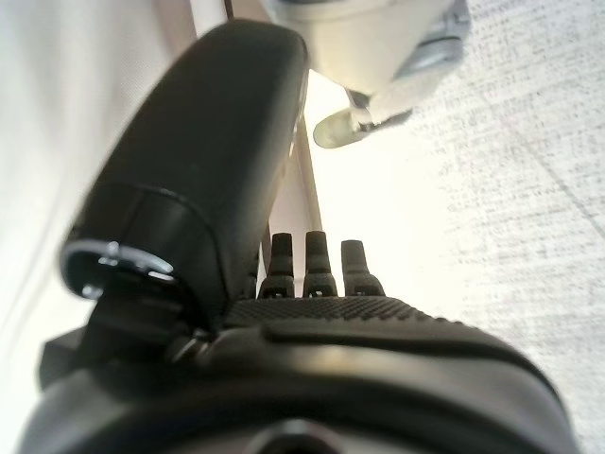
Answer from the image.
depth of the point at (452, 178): 21.0 inches
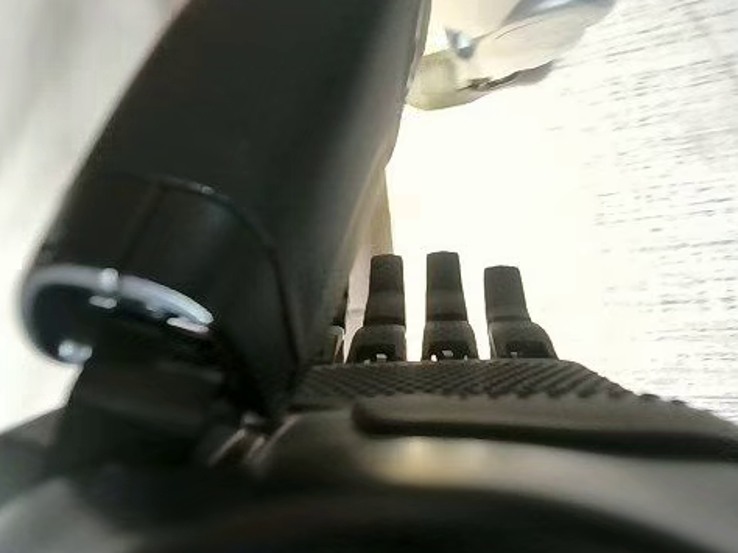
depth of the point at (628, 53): 20.1 inches
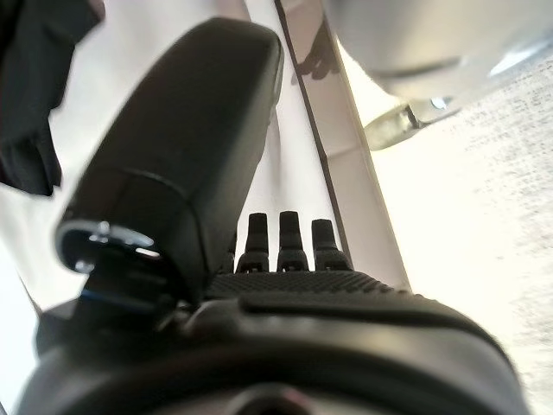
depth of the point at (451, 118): 19.2 inches
